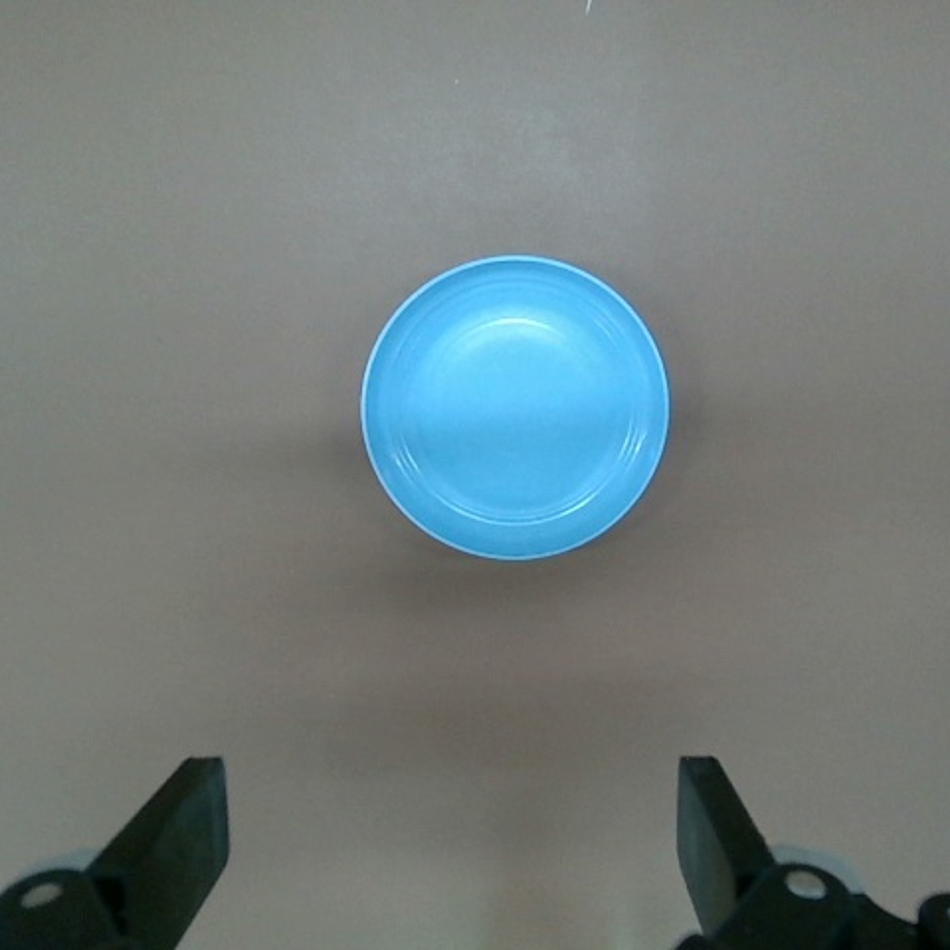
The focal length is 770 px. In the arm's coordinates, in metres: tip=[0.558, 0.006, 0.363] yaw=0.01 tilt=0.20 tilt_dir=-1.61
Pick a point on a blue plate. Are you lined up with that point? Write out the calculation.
Blue plate: at (517, 390)
Going straight down, the gripper lands at: (491, 423)
Error right in the image ≈ 0.018 m
Error up in the image ≈ 0.022 m
Image right, in the arm's axes = (cos(yaw), sin(yaw)) = (cos(0.01), sin(0.01)) = (1.000, 0.010)
Image up, in the arm's axes = (-sin(yaw), cos(yaw)) = (-0.010, 1.000)
Move = error right × image right + error up × image up = 0.018 × (1.000, 0.010) + 0.022 × (-0.010, 1.000) = (0.018, 0.022) m
Target = tip + move = (0.558, 0.006) + (0.018, 0.022) = (0.576, 0.028) m
Length of the move = √(0.018² + 0.022²) = 0.028 m
Lined up (within 0.02 m)? 0.028 ≥ 0.02, so no
